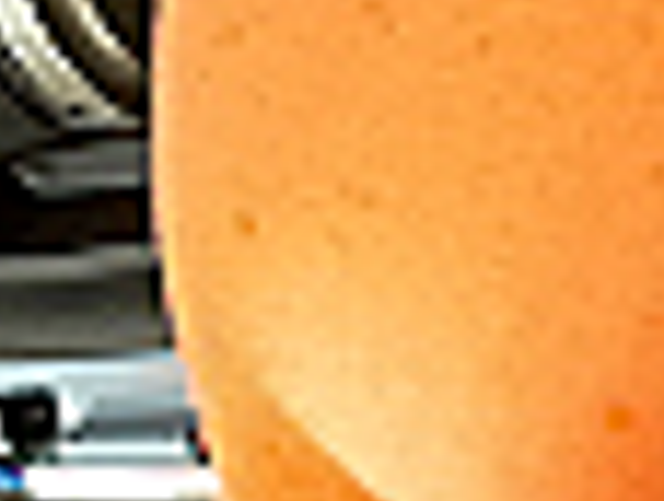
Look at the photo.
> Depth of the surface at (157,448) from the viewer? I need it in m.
Depth: 0.443 m.
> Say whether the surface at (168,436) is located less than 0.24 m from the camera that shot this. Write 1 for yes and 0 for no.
0
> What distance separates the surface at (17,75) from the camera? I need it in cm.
Roughly 31.5 cm.
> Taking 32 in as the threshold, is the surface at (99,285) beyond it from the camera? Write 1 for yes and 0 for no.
0
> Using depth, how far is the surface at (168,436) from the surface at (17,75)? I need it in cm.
It's about 18.3 cm.
